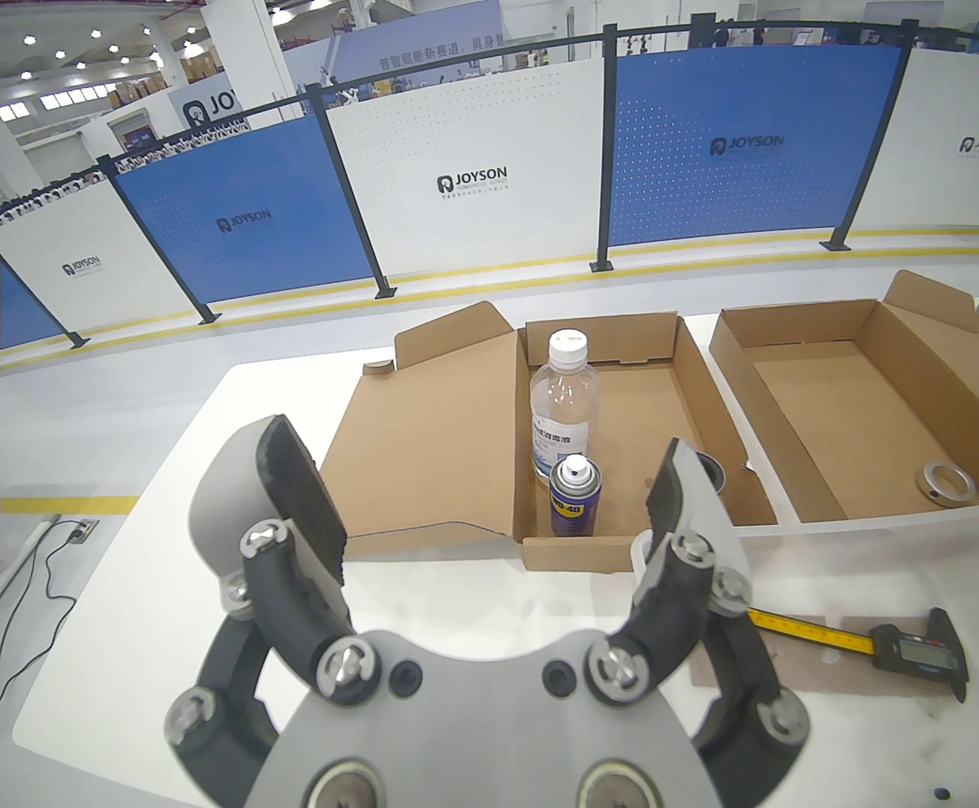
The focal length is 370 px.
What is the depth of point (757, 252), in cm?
216.6
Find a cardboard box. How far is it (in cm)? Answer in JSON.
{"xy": [648, 398], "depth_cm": 47.4}
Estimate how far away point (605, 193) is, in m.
2.073
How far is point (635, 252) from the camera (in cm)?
237.8
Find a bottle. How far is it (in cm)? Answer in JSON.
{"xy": [564, 414], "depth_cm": 31.5}
